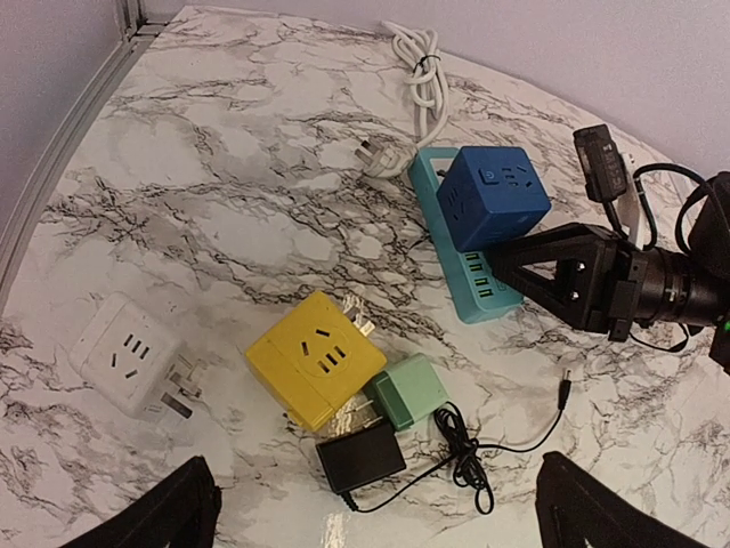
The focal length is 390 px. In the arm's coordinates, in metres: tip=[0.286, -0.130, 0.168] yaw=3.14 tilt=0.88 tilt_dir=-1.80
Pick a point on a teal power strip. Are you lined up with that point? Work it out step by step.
Teal power strip: pixel (480, 296)
Where the gripper would land if lowered straight down: (316, 458)
Gap right in the image ~ 0.119 m
Gap up in the image ~ 0.114 m
Image right, in the arm's axes = (cos(yaw), sin(yaw)) = (cos(3.14), sin(3.14)) = (-1.000, 0.002)
Image up, in the arm's axes = (-sin(yaw), cos(yaw)) = (-0.002, -1.000)
Move = gap right * image right + gap up * image up = 0.119 * (-1.000, 0.002) + 0.114 * (-0.002, -1.000) = (-0.119, -0.114) m
Target = tip + move = (0.286, -0.130) + (-0.119, -0.114) = (0.167, -0.244) m
Length of the move = sqrt((-0.119)**2 + (-0.114)**2) = 0.165 m
Lined up (within 0.02 m)? 0.165 >= 0.02, so no
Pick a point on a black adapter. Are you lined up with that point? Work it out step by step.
Black adapter: pixel (363, 457)
Where the gripper would land if lowered straight down: (316, 458)
Gap right in the image ~ 0.028 m
Gap up in the image ~ 0.001 m
Image right, in the arm's axes = (cos(yaw), sin(yaw)) = (cos(3.14), sin(3.14)) = (-1.000, 0.002)
Image up, in the arm's axes = (-sin(yaw), cos(yaw)) = (-0.002, -1.000)
Move = gap right * image right + gap up * image up = 0.028 * (-1.000, 0.002) + 0.001 * (-0.002, -1.000) = (-0.028, -0.001) m
Target = tip + move = (0.286, -0.130) + (-0.028, -0.001) = (0.258, -0.131) m
Length of the move = sqrt((-0.028)**2 + (-0.001)**2) = 0.028 m
Lined up (within 0.02 m)? 0.028 >= 0.02, so no
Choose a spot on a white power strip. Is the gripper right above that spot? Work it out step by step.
White power strip: pixel (128, 354)
Where the gripper would land if lowered straight down: (316, 458)
Gap right in the image ~ -0.113 m
Gap up in the image ~ 0.050 m
Image right, in the arm's axes = (cos(yaw), sin(yaw)) = (cos(3.14), sin(3.14)) = (-1.000, 0.002)
Image up, in the arm's axes = (-sin(yaw), cos(yaw)) = (-0.002, -1.000)
Move = gap right * image right + gap up * image up = -0.113 * (-1.000, 0.002) + 0.050 * (-0.002, -1.000) = (0.113, -0.050) m
Target = tip + move = (0.286, -0.130) + (0.113, -0.050) = (0.399, -0.180) m
Length of the move = sqrt(0.113**2 + (-0.050)**2) = 0.124 m
Lined up (within 0.02 m)? 0.124 >= 0.02, so no
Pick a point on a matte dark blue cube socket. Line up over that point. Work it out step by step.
Matte dark blue cube socket: pixel (493, 199)
Where the gripper would land if lowered straight down: (316, 458)
Gap right in the image ~ 0.106 m
Gap up in the image ~ 0.162 m
Image right, in the arm's axes = (cos(yaw), sin(yaw)) = (cos(3.14), sin(3.14)) = (-1.000, 0.002)
Image up, in the arm's axes = (-sin(yaw), cos(yaw)) = (-0.002, -1.000)
Move = gap right * image right + gap up * image up = 0.106 * (-1.000, 0.002) + 0.162 * (-0.002, -1.000) = (-0.106, -0.162) m
Target = tip + move = (0.286, -0.130) + (-0.106, -0.162) = (0.180, -0.292) m
Length of the move = sqrt((-0.106)**2 + (-0.162)**2) = 0.194 m
Lined up before moving (within 0.02 m)? 0.194 >= 0.02, so no
